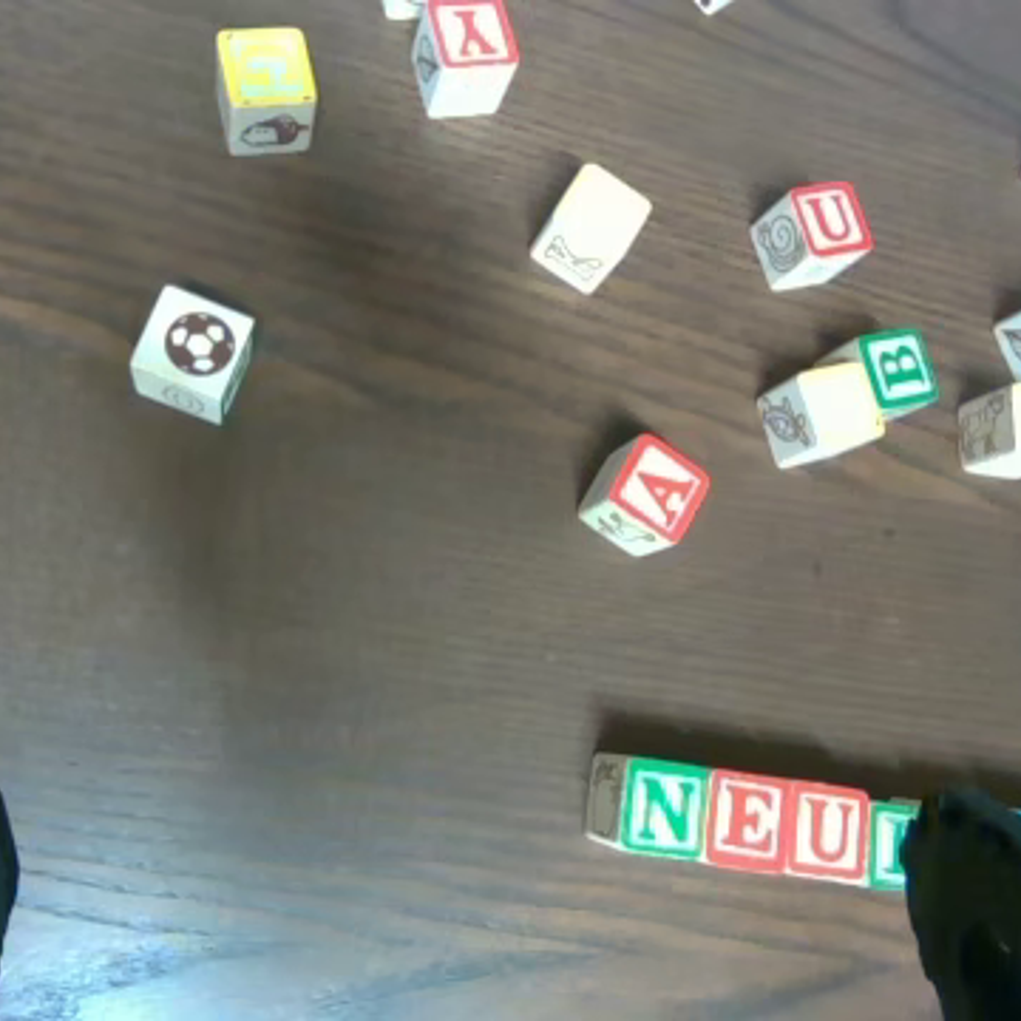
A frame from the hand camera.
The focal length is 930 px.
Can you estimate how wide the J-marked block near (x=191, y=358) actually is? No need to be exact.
3 centimetres
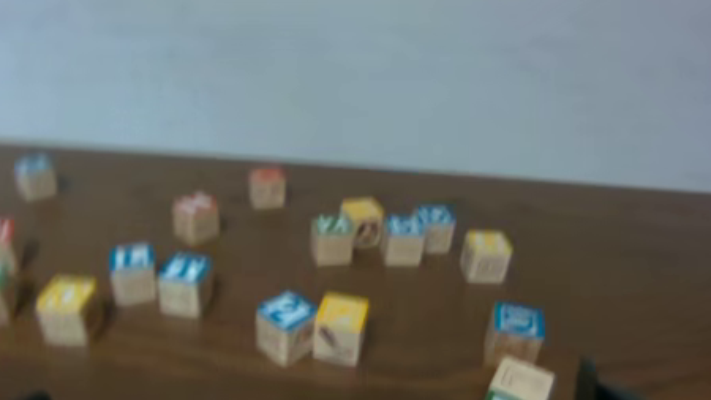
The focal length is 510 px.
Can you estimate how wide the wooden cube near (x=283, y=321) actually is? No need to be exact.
4 centimetres
